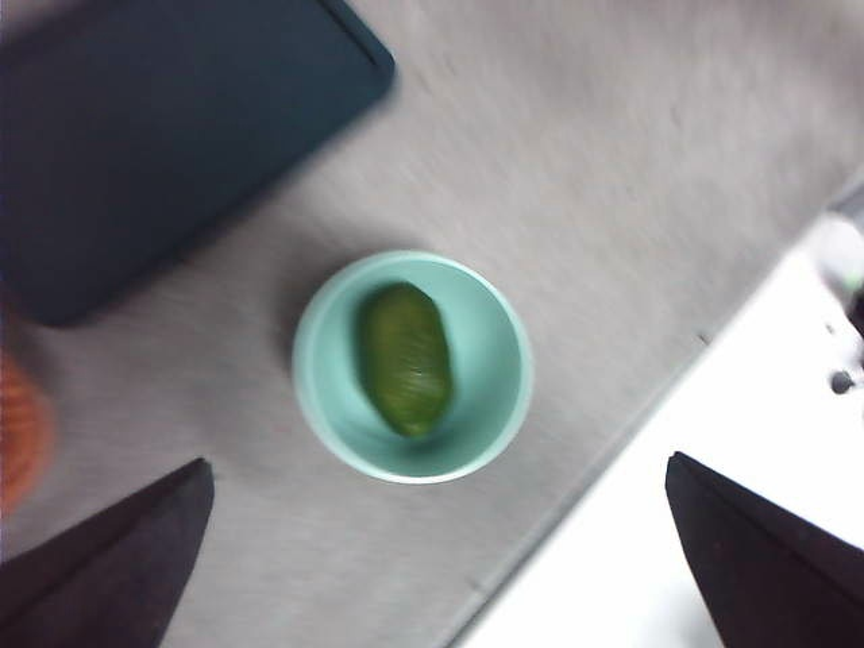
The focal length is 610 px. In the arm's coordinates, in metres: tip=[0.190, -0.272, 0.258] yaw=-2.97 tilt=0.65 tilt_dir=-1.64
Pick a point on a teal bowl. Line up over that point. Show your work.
Teal bowl: pixel (490, 351)
Where the gripper would land: (372, 486)
Error right in the image ~ 0.065 m
Error up in the image ~ 0.075 m
Image right, in the arm's axes = (cos(yaw), sin(yaw)) = (cos(-2.97), sin(-2.97)) = (-0.985, -0.171)
Image up, in the arm's axes = (-sin(yaw), cos(yaw)) = (0.171, -0.985)
Move = error right * image right + error up * image up = 0.065 * (-0.985, -0.171) + 0.075 * (0.171, -0.985) = (-0.051, -0.085) m
Target = tip + move = (0.190, -0.272) + (-0.051, -0.085) = (0.139, -0.357) m
Distance to move = sqrt((-0.051)**2 + (-0.085)**2) = 0.099 m
Lined up before the move (within 0.02 m)? 0.099 >= 0.02, so no
